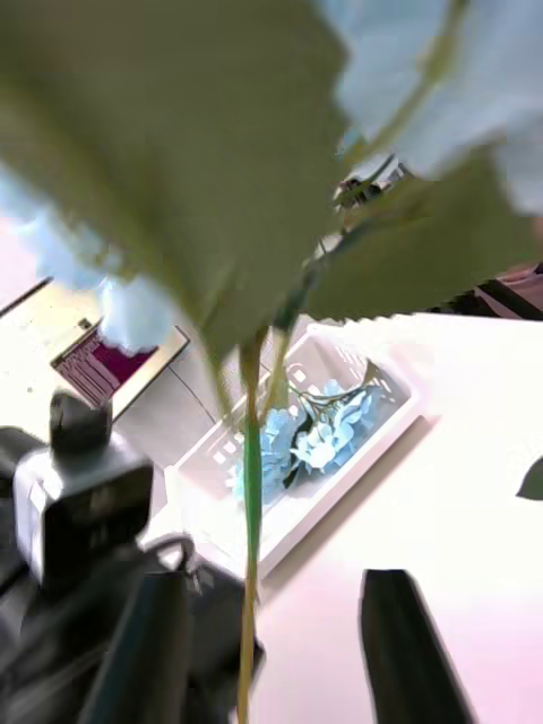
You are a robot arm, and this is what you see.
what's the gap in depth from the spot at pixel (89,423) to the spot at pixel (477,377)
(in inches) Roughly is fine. 16 inches.
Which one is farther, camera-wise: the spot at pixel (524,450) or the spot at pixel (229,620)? The spot at pixel (524,450).
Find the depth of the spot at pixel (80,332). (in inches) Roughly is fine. 79 inches.
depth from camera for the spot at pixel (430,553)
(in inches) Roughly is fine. 17 inches.
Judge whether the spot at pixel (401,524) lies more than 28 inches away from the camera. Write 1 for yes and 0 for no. 0
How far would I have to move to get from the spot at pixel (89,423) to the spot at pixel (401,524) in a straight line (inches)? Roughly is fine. 16 inches.
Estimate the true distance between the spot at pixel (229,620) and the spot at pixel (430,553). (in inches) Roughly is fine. 12 inches.
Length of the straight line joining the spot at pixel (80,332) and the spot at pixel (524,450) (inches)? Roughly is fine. 76 inches.
